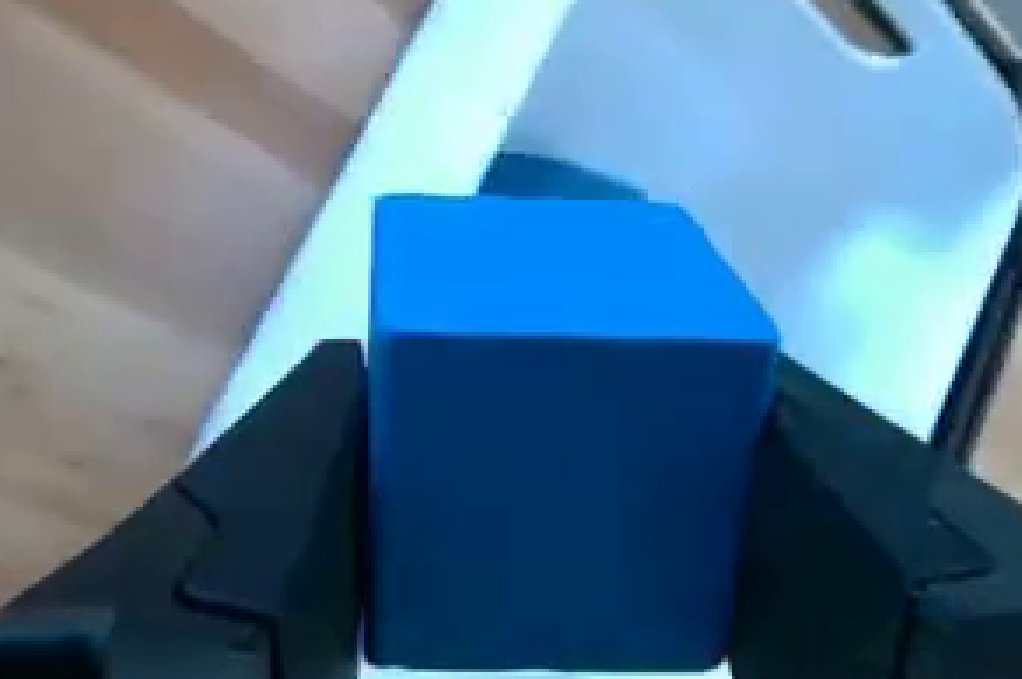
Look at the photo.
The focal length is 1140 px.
open gripper how much for the blue cube at (551, 379)? Measure in millimeters. Answer in a sentence.
To fit around the blue cube at (551, 379), the fingers should spread 29 mm.
how far away is the white bin at (428, 85) from the camera in this shot
Measure in millimeters. Answer in a sentence.
The image puts the white bin at (428, 85) at a depth of 255 mm.
